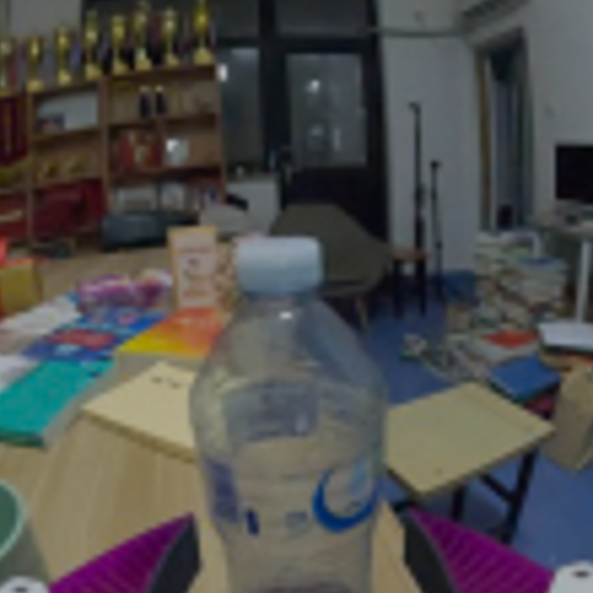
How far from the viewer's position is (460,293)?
365.2 centimetres

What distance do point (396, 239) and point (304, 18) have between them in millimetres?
1980

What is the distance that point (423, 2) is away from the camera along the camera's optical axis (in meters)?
3.323

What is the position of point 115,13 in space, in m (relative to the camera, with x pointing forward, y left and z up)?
(2.978, 1.402, 2.242)

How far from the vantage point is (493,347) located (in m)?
1.829

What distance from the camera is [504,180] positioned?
3.740 meters

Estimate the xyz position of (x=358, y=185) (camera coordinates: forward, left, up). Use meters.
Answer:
(3.705, -0.493, 0.895)

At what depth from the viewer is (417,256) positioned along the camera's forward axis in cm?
336.5

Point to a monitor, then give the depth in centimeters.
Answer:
[590,175], 220.9 centimeters

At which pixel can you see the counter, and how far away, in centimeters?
[78, 547], 28.0 centimeters

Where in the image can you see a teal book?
(35, 401)

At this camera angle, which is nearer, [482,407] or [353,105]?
[482,407]

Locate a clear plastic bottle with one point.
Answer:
(293, 455)

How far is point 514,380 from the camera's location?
1.598 metres

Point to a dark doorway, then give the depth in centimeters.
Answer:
(320, 105), 348.7 centimeters

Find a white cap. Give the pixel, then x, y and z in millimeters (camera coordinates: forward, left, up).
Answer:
(283, 266), at (138, 4, 9)

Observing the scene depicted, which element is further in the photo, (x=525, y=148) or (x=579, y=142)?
(x=525, y=148)

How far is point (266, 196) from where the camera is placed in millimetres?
3473

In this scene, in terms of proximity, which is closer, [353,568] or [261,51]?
[353,568]

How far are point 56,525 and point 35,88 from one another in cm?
343.7

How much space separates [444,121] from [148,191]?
2437 mm

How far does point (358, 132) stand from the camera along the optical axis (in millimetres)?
3596

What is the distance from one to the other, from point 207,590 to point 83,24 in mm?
3864
